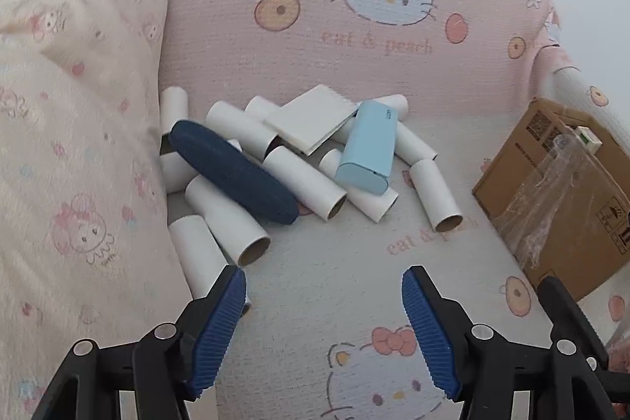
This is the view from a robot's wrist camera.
Compared with the light blue box located at (x=367, y=145), which side is the open cardboard box located at (x=569, y=200) on in the image, left or right?
a) right b) left
Answer: a
Is the light blue box located at (x=367, y=145) narrow enough to fit in the gripper, which opens to 0.044 m?
a) No b) Yes
Answer: a
Find the dark blue case located at (x=235, y=172) in the image. Is the open cardboard box located at (x=569, y=200) to the right or left of it?
a) left b) right
Answer: b
